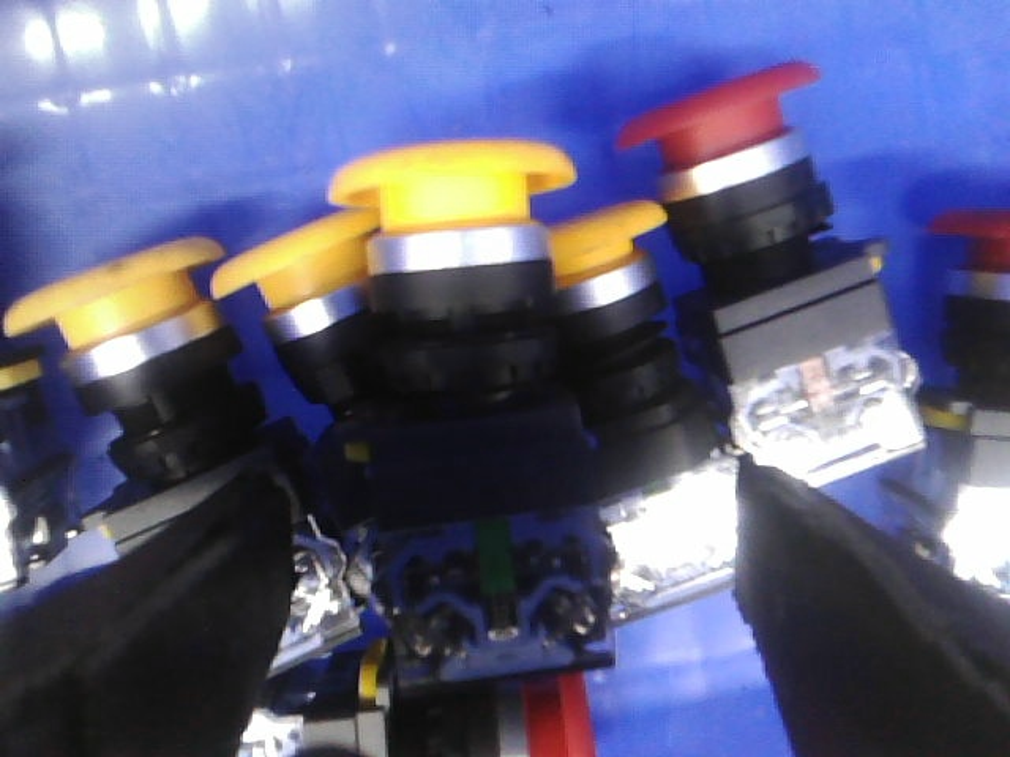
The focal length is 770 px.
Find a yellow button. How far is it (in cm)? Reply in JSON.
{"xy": [467, 182], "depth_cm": 11.2}
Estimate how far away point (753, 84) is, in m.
0.134
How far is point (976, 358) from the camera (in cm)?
15.2
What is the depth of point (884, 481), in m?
0.173
